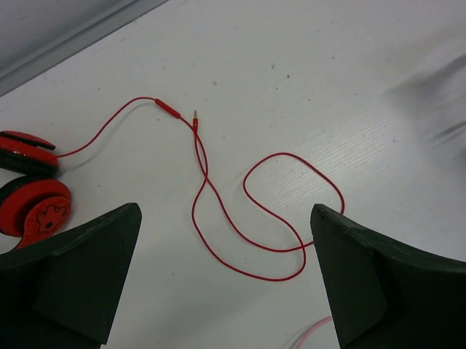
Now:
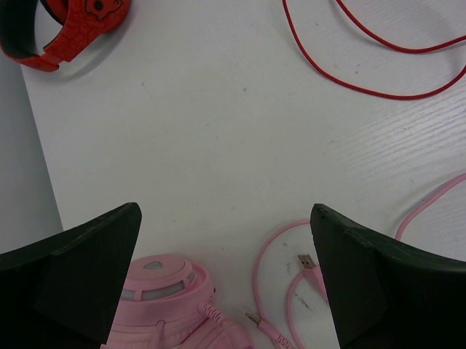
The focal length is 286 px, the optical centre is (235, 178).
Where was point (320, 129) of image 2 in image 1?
[227, 302]
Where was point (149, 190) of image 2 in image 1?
out of view
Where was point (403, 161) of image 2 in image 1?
[279, 320]
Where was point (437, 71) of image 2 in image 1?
[289, 264]
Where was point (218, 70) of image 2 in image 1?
[151, 260]
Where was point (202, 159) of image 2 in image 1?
[145, 329]
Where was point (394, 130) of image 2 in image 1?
[271, 301]
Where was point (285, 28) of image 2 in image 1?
[197, 232]
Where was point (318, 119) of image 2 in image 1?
[225, 295]
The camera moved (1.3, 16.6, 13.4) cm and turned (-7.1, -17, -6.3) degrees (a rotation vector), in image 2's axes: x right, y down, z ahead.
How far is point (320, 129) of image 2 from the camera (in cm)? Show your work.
In image 1: (227, 302)
Lens distortion: small
Without the rotation = (227, 302) rotated by (7.1, 17, 6.3) degrees = (300, 268)
Shift in y = 268 - 129 = 139 px
Pixels from centre = 268 - 178 = 90 px
Depth = (focal length × move down - pixels from centre × move ahead) / shift = (286 × 16.6 - 90 × 13.4) / 139 = (4747.6 - 1206) / 139 = 3541.6 / 139 = 25.5 cm
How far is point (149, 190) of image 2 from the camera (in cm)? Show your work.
In image 1: out of view, so can't triangulate
Depth by eye ≈ 31.4 cm
